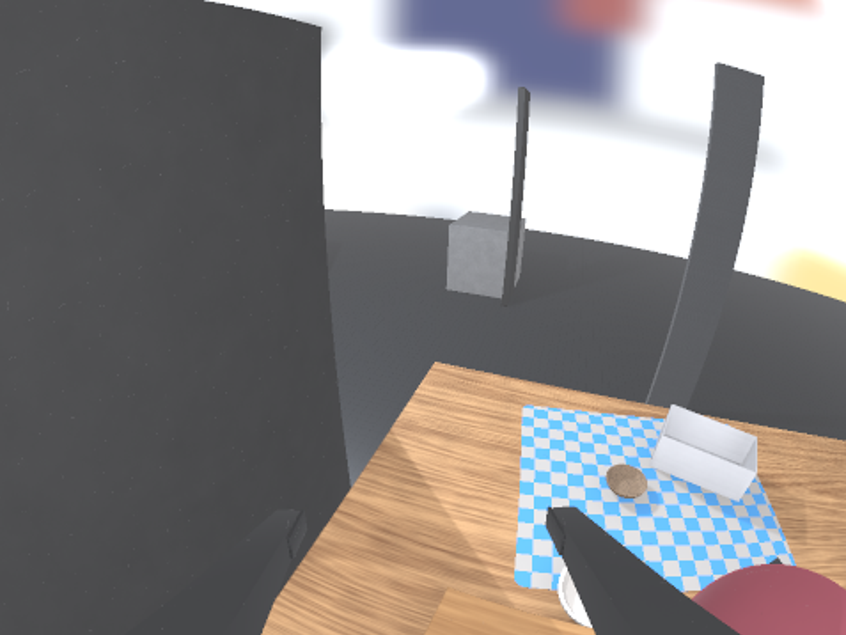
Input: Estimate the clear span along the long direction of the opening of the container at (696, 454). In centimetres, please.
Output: 14
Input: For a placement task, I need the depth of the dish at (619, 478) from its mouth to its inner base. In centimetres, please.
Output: 1
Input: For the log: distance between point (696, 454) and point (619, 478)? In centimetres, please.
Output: 10
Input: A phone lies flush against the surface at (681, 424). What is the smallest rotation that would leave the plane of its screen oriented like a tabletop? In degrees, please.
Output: 90
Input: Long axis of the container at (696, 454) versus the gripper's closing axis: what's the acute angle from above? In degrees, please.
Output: 38
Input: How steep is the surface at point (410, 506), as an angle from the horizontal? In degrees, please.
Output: 0
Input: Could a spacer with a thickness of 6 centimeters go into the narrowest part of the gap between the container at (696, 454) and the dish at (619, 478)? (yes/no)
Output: No.
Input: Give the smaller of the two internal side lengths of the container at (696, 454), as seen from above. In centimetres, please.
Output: 8
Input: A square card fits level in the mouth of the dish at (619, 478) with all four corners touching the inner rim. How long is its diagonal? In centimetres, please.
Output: 5
